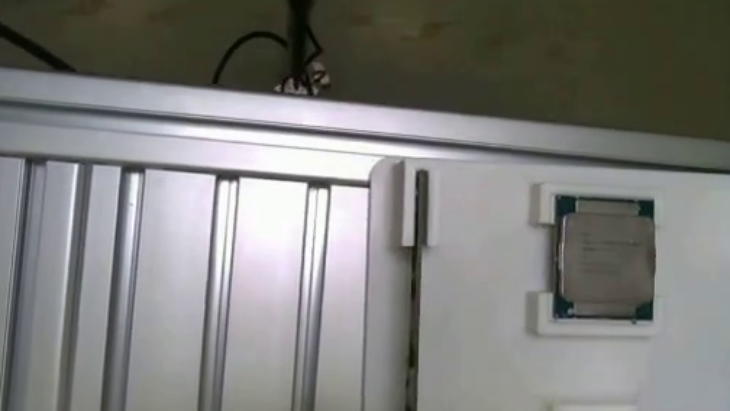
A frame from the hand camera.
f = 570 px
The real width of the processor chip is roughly 4 centimeters.
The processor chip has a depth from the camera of 24 centimeters.
